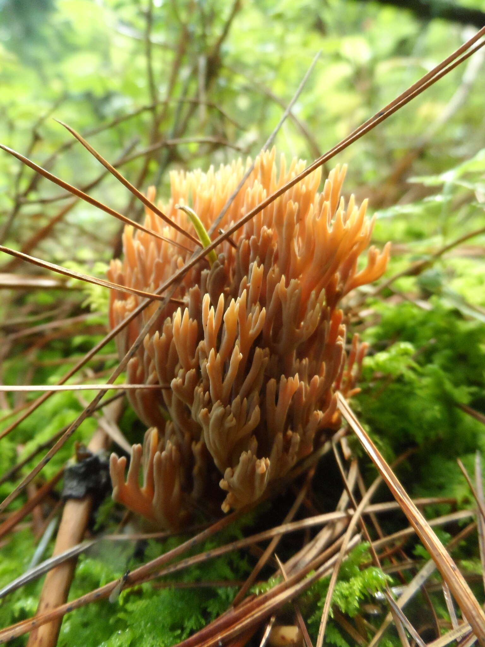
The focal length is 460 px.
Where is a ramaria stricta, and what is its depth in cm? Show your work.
Pixel: (238, 336)
Edge pixels: (174, 528), (298, 163)
Apparent size = √((298 − 174)² + (528 − 163)²) = 385 px
Physical size ≈ 6.8 cm
Depth = focal length × physical size / apparent size = 460 × 6.8 / 385 = 8.1 cm
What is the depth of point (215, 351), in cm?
7.3
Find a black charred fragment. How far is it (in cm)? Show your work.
Pixel: (88, 477)
Edge pixels: (64, 498), (107, 457)
Apparent size = √((107 − 64)² + (498 − 457)²) = 59 px
Physical size ≈ 1.1 cm
Depth = focal length × physical size / apparent size = 460 × 1.1 / 59 = 8.6 cm
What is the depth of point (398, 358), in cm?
9.9
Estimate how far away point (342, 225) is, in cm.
8.0
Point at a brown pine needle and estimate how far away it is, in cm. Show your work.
Pixel: (128, 184)
Edge pixels: (54, 119), (200, 246)
Apparent size = √((200 − 54)² + (246 − 119)²) = 194 px
Physical size ≈ 3.6 cm
Depth = focal length × physical size / apparent size = 460 × 3.6 / 194 = 8.5 cm
